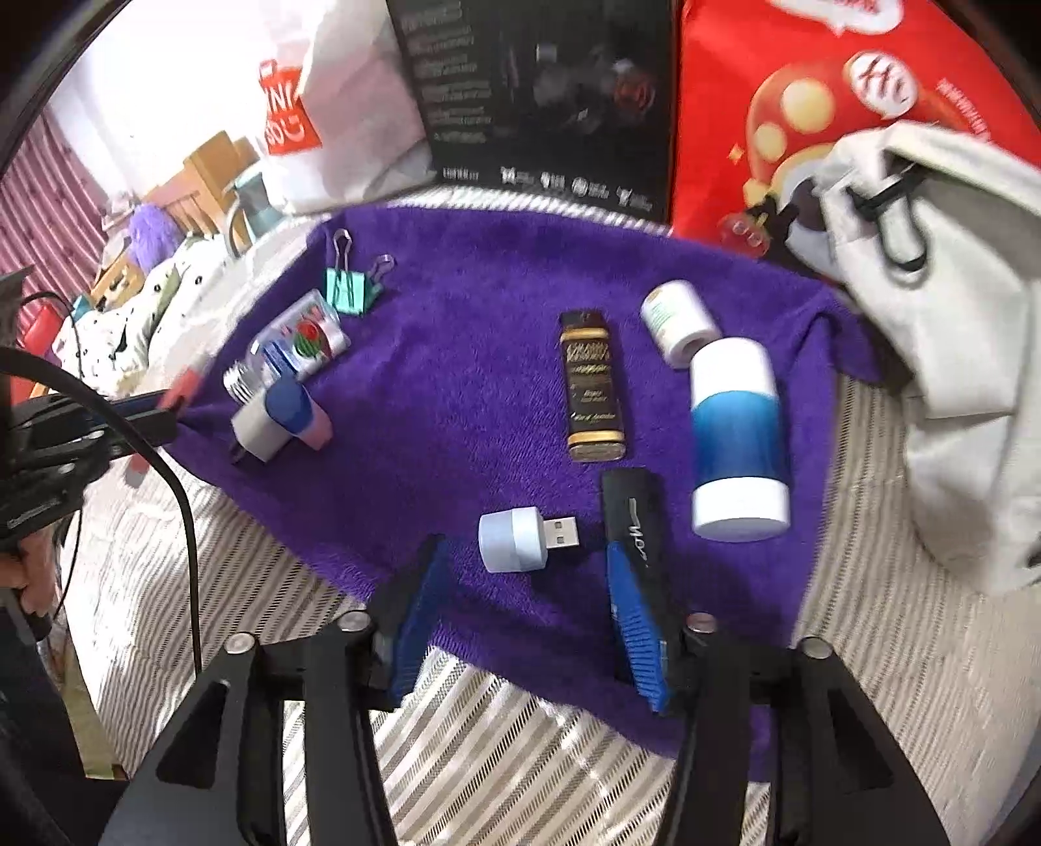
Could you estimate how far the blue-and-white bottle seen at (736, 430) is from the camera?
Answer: Roughly 12.7 centimeters.
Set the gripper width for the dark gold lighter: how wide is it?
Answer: Roughly 2.1 centimeters.
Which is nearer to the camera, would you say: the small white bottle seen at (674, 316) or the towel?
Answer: The small white bottle.
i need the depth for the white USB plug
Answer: Roughly 13.4 centimeters.
